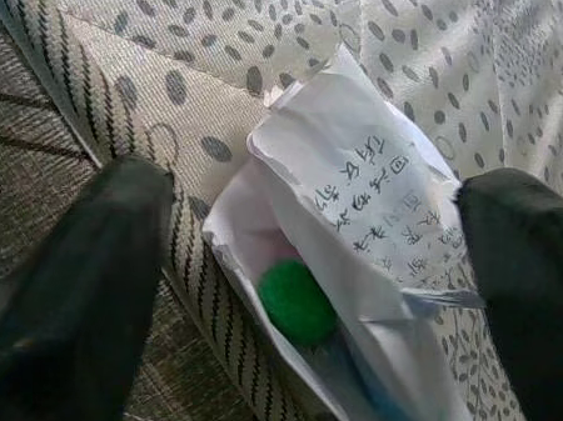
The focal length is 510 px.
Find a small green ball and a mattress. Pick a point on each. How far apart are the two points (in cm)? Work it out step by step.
Small green ball: pixel (295, 300), depth ≈ 10.2 cm
Mattress: pixel (472, 3), depth ≈ 21.4 cm
Difference across the image ≈ 12.4 cm
Depth difference = 21.4 - 10.2 = 11.2 cm
Distance = √(difference across the image² + depth difference²) = √(12.4² + 11.2²) = 16.7 cm
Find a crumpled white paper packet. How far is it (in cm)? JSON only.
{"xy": [354, 240], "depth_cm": 10.3}
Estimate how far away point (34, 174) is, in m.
0.10
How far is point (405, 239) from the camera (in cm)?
10.7
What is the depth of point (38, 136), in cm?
10.1
